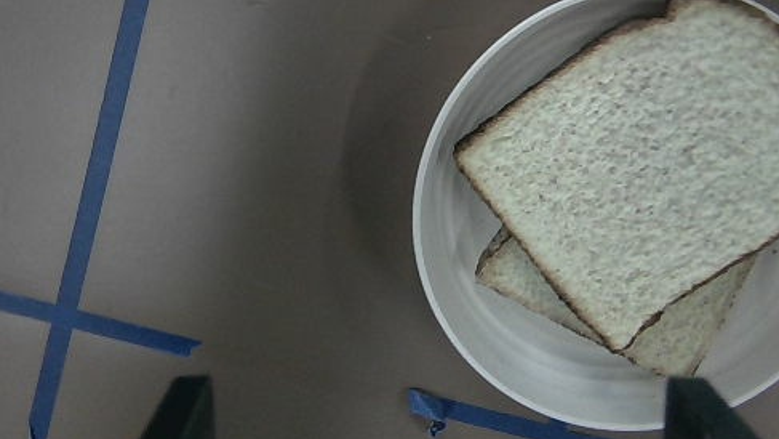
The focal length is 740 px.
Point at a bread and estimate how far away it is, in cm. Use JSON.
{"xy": [664, 154], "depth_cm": 30.1}
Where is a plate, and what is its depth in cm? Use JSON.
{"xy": [560, 375], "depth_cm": 33.3}
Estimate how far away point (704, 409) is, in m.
0.13
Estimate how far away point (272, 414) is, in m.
0.35
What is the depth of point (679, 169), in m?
0.30
